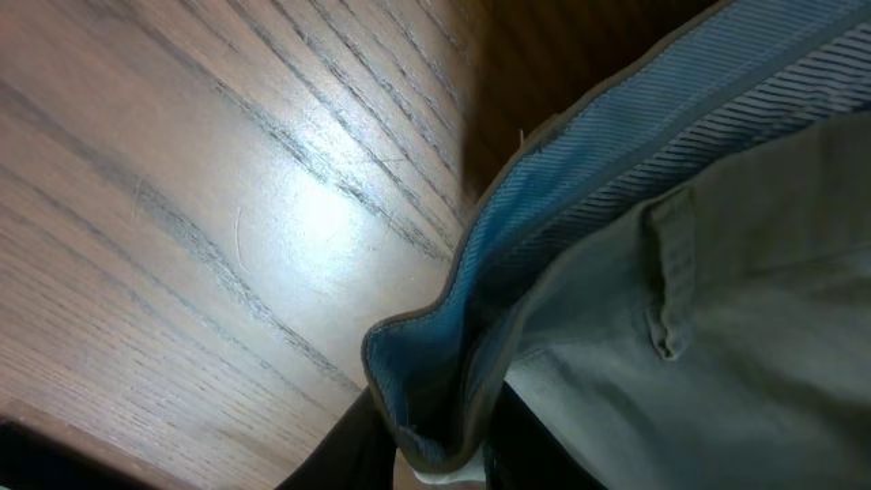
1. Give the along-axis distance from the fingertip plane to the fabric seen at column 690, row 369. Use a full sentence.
Ignoring sideways offset, the fabric seen at column 690, row 369 is ahead of the fingertips along the approach axis by 3.8 centimeters.
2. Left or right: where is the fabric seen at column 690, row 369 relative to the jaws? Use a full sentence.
The fabric seen at column 690, row 369 is positioned to the gripper's right.
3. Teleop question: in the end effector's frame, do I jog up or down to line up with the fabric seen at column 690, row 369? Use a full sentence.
For pointing at the fabric seen at column 690, row 369, the required vertical shift in gripper coordinates is down.
